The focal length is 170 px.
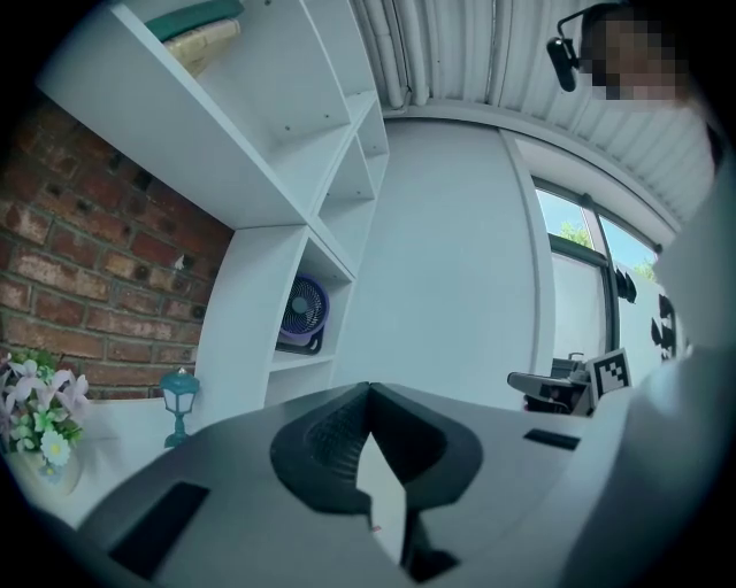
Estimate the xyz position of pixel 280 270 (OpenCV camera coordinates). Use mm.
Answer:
(-152, -43, 280)

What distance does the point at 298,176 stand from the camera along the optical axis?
315 mm

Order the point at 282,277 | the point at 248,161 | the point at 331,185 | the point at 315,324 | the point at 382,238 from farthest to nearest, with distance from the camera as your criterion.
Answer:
1. the point at 382,238
2. the point at 331,185
3. the point at 315,324
4. the point at 282,277
5. the point at 248,161

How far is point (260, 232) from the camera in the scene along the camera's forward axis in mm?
317

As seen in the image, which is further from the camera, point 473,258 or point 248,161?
point 473,258

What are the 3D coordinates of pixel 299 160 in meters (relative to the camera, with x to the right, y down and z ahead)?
(-0.160, -0.318, 0.332)

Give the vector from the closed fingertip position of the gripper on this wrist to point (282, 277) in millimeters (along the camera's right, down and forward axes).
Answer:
(-152, -84, 165)

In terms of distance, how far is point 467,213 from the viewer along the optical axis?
718 mm

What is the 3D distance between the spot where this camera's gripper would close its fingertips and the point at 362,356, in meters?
0.584

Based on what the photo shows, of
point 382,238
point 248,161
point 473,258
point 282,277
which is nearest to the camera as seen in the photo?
point 248,161

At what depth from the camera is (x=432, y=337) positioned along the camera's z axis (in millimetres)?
623

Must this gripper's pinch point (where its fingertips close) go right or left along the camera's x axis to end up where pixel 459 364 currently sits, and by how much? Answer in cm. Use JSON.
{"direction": "right", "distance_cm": 32.9}

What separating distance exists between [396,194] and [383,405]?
0.958m

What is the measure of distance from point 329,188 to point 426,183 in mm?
547

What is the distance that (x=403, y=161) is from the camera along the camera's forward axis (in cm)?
89.2

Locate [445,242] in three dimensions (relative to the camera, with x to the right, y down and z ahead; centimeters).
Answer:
(33.9, -22.9, 70.5)

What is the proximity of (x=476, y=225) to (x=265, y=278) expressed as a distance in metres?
0.848

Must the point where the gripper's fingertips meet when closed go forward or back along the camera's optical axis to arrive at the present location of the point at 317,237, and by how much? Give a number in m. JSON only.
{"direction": "forward", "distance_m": 0.221}

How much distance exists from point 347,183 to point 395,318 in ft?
1.756

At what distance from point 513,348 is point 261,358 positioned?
0.792 meters

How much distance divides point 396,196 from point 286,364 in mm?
885

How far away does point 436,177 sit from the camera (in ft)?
2.657

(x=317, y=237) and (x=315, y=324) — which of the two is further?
(x=315, y=324)

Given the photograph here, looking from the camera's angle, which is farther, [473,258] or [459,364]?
[473,258]

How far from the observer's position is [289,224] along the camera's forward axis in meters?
0.298

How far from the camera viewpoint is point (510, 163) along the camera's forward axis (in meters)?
0.740

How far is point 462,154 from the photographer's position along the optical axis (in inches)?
32.43
